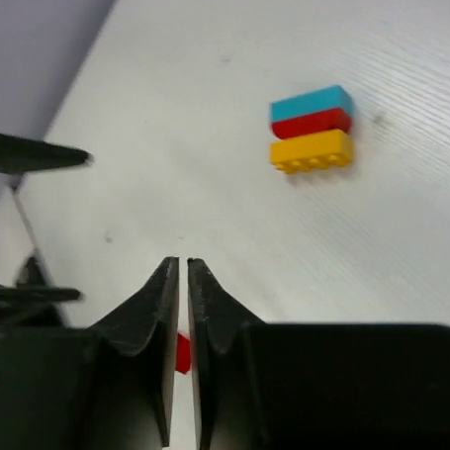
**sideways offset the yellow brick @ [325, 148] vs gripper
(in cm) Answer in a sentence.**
Measured left/right from the fingertips, the yellow brick @ [325, 148] sits 11.3 cm to the right.

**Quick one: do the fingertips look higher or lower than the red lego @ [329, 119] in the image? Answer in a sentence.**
The fingertips are lower in the image.

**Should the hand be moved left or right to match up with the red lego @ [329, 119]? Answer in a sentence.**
To grasp the red lego @ [329, 119], the jaws have to slide right.

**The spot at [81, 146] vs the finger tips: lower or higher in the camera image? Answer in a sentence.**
The spot at [81, 146] is higher in the camera image.

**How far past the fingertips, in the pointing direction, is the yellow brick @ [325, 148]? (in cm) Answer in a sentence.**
The along-axis distance from the fingertips to the yellow brick @ [325, 148] works out to 16.0 cm.

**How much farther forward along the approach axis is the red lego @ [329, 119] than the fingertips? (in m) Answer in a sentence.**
The approach-axis offset between the TCP and the red lego @ [329, 119] is 0.179 m.

